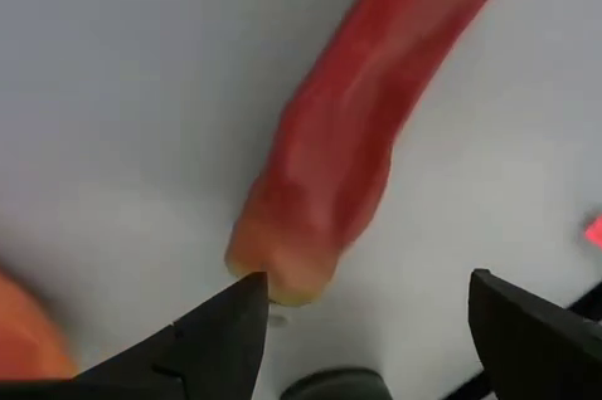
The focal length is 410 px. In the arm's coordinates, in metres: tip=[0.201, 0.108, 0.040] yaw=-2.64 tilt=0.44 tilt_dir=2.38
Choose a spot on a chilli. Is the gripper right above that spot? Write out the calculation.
Chilli: pixel (330, 150)
Spot straight below the gripper: (357, 206)
Error right in the picture ≈ -0.008 m
Error up in the picture ≈ 0.019 m
Picture right, in the arm's axes = (cos(yaw), sin(yaw)) = (cos(-2.64), sin(-2.64)) = (-0.877, -0.481)
Picture up, in the arm's axes = (-sin(yaw), cos(yaw)) = (0.481, -0.877)
Move = error right · picture right + error up · picture up = -0.008 · (-0.877, -0.481) + 0.019 · (0.481, -0.877) = (0.016, -0.013) m
Goal = tip + move = (0.201, 0.108) + (0.016, -0.013) = (0.217, 0.095) m
Distance to move = √(0.016² + (-0.013)²) = 0.021 m
Lined up (within 0.02 m)? 0.021 ≥ 0.02, so no
